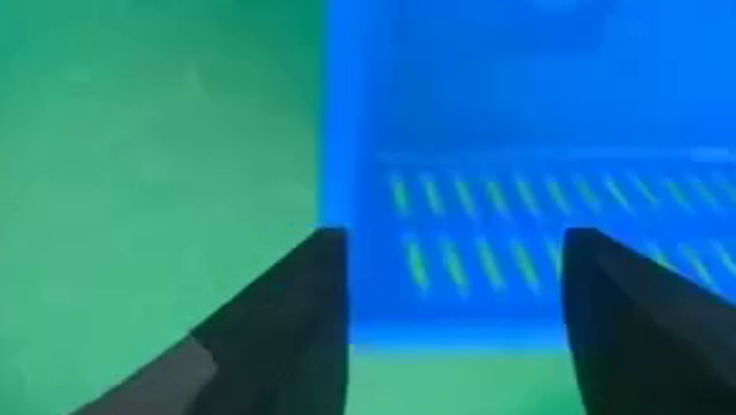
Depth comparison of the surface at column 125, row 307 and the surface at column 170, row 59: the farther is the surface at column 125, row 307.
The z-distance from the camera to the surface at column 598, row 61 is 184 mm.
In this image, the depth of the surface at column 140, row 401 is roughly 63 mm.
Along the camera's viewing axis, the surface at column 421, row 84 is 182 mm out.
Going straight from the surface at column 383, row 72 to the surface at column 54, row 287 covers 93 mm.
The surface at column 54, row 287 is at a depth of 197 mm.
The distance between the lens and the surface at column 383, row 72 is 180 mm.
